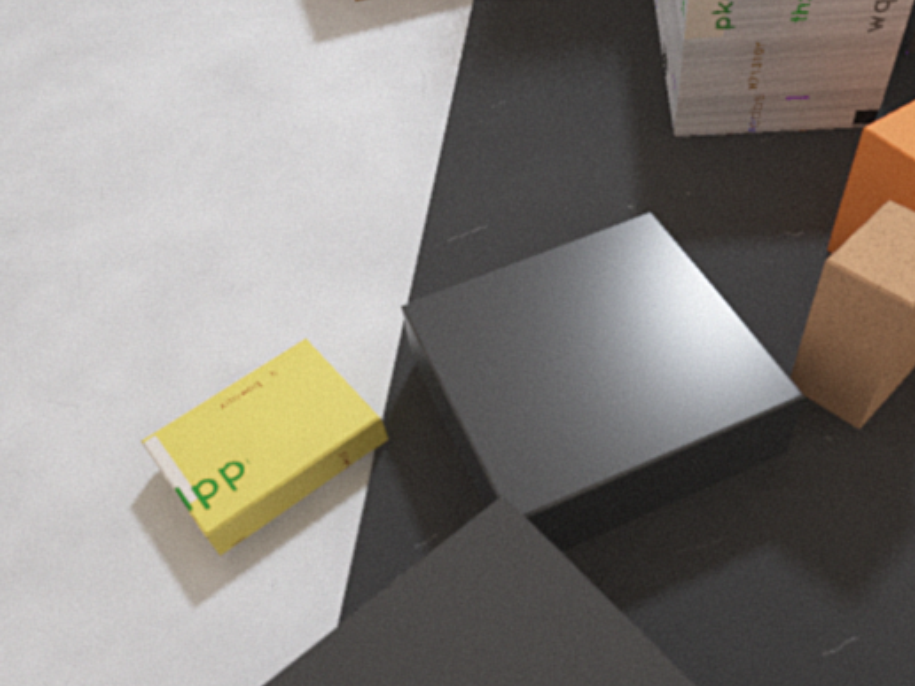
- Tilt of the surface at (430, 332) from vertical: 89 degrees
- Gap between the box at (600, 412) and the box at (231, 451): 19 mm
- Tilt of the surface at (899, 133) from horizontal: 0 degrees
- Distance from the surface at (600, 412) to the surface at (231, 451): 112 mm
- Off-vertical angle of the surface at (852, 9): 0 degrees
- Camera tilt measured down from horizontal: 50 degrees
